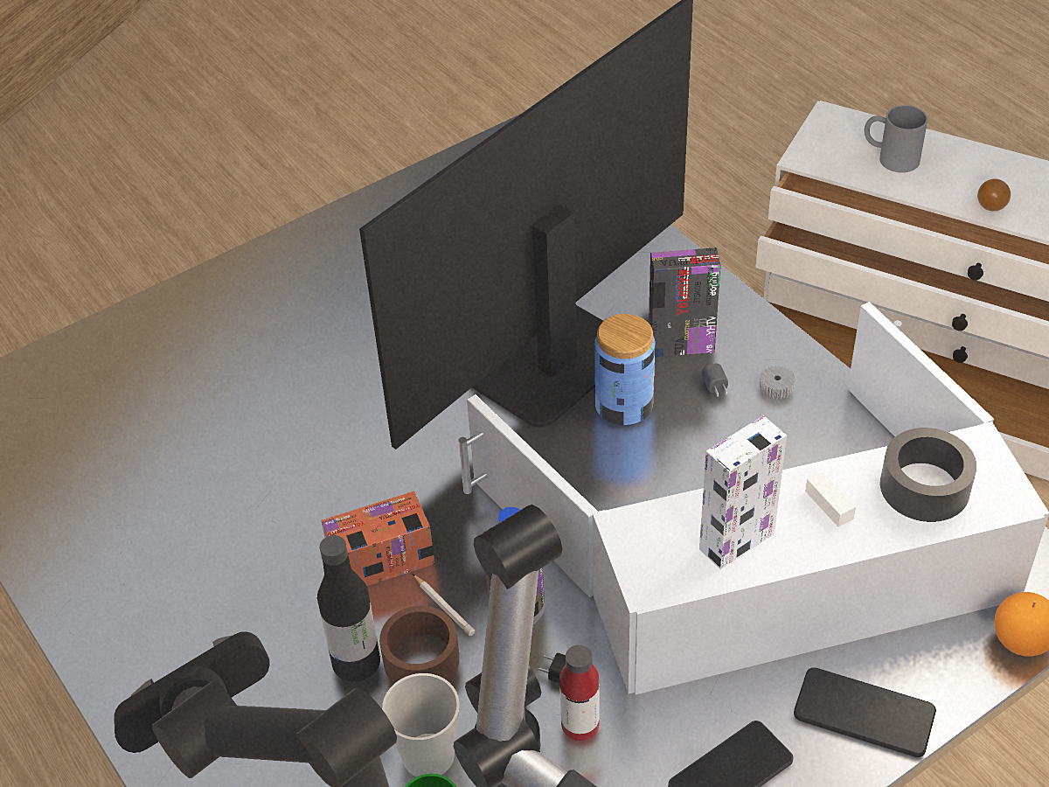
viewer distance to the surface at (823, 141): 9.7 feet
depth of the bottle located at (579, 694): 5.9 feet
the surface at (757, 772) camera range: 6.0 feet
depth to the surface at (420, 596): 6.6 feet
further back: the box located at (741, 491) or the surface at (1045, 489): the surface at (1045, 489)
the surface at (1017, 16) depth from viewpoint: 13.0 feet
estimated 3D distance, the box located at (741, 491) to the bottle located at (579, 694): 1.0 feet
